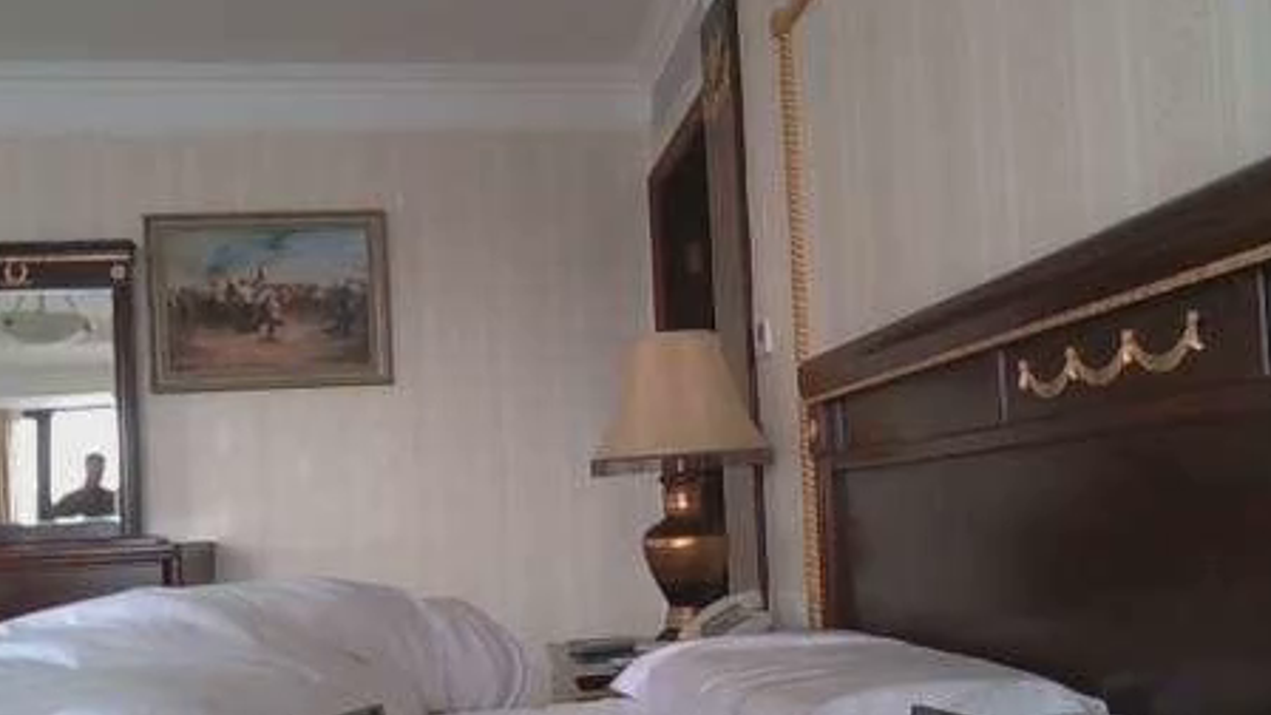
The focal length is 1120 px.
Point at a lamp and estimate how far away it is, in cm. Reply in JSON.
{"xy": [682, 424], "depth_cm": 251.6}
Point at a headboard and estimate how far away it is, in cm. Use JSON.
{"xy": [1187, 466], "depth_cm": 113.2}
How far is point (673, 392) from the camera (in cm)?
254.5
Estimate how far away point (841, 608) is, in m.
2.101
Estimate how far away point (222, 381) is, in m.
3.734
